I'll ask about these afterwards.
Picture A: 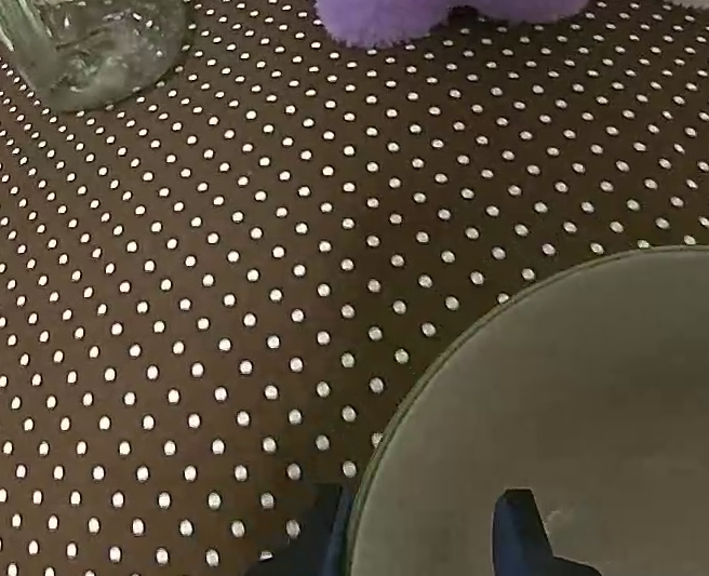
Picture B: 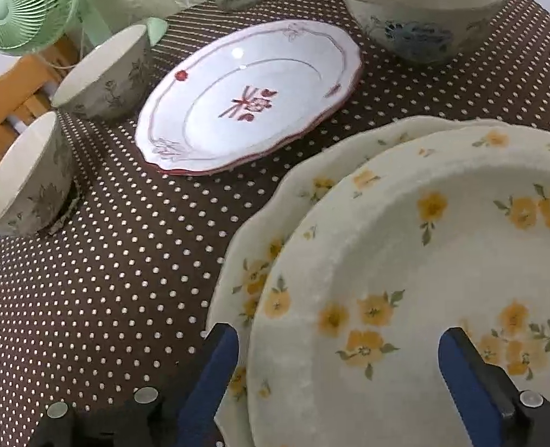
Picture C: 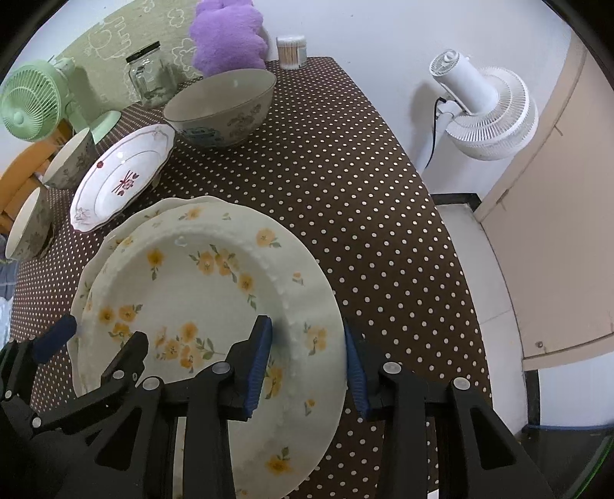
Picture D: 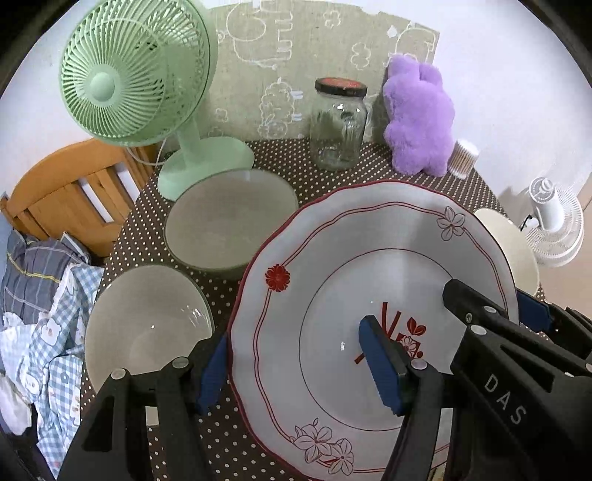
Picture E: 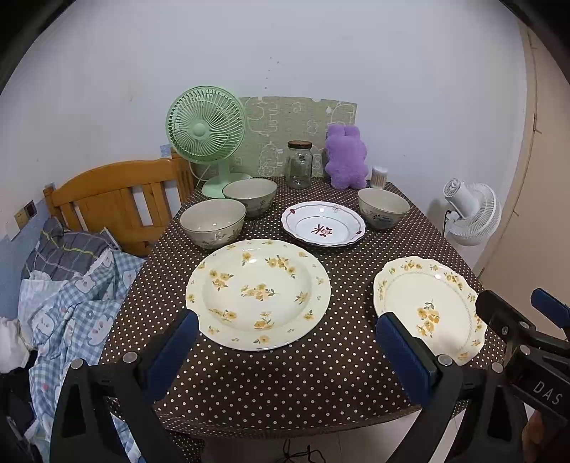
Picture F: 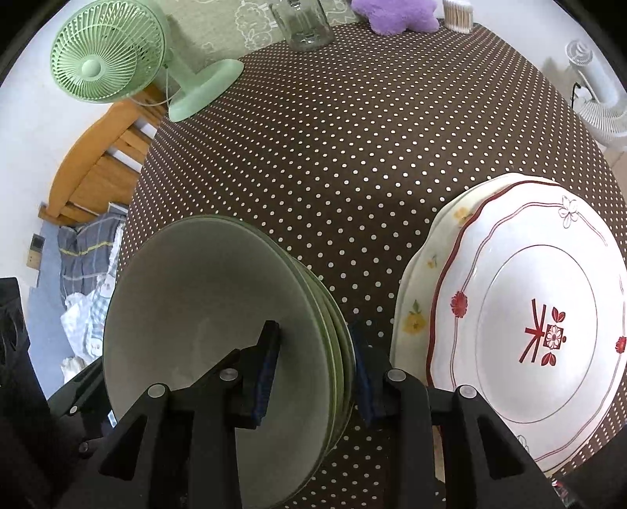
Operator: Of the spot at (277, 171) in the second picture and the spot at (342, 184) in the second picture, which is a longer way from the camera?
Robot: the spot at (277, 171) in the second picture
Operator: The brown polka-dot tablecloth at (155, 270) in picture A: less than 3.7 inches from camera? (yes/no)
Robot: no
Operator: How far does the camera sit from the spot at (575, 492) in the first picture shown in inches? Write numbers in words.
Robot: five inches
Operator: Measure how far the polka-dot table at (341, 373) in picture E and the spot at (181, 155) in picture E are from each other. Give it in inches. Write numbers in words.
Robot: twenty-three inches
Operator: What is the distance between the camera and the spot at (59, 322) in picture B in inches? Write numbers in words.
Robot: nine inches
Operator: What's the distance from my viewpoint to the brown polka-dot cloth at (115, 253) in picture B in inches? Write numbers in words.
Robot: nine inches
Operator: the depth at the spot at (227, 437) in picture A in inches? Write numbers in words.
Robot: eight inches
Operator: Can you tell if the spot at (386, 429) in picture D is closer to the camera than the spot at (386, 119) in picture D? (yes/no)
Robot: yes
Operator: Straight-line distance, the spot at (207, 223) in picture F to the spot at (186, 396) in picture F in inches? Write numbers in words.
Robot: three inches
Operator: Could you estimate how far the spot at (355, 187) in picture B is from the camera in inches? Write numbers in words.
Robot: five inches
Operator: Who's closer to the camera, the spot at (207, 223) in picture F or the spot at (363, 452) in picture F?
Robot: the spot at (207, 223) in picture F
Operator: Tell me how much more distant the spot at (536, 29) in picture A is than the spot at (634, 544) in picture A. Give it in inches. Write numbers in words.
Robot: five inches
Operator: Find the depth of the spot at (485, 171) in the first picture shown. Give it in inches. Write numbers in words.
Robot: nine inches
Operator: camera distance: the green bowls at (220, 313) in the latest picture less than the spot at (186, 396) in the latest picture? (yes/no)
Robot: no
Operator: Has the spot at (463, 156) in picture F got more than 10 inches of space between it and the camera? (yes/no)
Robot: no
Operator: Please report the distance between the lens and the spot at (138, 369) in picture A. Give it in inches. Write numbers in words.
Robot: eight inches
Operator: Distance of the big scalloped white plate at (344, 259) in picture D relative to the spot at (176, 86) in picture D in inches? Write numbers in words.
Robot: eight inches
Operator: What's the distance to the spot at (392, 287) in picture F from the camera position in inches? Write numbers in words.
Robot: six inches
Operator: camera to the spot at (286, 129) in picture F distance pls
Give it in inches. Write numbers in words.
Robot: nine inches
